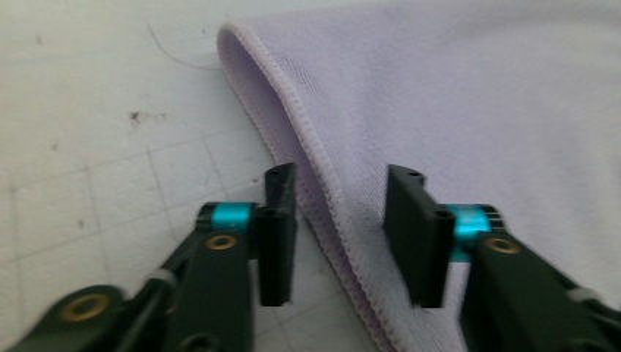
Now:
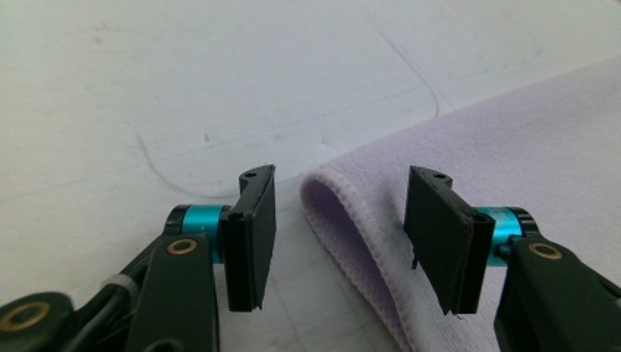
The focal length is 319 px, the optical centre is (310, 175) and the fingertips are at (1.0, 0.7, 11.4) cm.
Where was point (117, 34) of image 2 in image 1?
out of view
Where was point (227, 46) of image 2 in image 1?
out of view
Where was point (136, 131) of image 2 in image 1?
[147, 23]
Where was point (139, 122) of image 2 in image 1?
[149, 17]
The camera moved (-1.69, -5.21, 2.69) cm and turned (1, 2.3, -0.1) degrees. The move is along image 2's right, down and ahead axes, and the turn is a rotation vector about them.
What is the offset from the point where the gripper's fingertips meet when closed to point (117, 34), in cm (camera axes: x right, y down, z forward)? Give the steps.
Match in image 1: out of view, so can't triangulate
Estimated depth ≈ 14.4 cm
Right of the camera ≈ -8.8 cm
Down from the camera ≈ -6.5 cm
From the fingertips = (right, down, depth) - fingertips = (-8.8, -6.5, 14.4) - (1.0, 0.7, 11.4) = (-9.8, -7.2, 3.0) cm
Between the fingers? no
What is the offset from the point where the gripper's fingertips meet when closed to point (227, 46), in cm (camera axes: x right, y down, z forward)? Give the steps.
Match in image 1: out of view, so can't triangulate
Estimated depth ≈ 15.6 cm
Right of the camera = (x - centre x) * depth / focal length = (227 - 310) * 15.6 / 319 = -4.1 cm
Down from the camera = (y - centre y) * depth / focal length = (46 - 175) * 15.6 / 319 = -6.3 cm
From the fingertips = (right, down, depth) - fingertips = (-4.1, -6.3, 15.6) - (1.0, 0.7, 11.4) = (-5.1, -7.0, 4.2) cm
Between the fingers? no
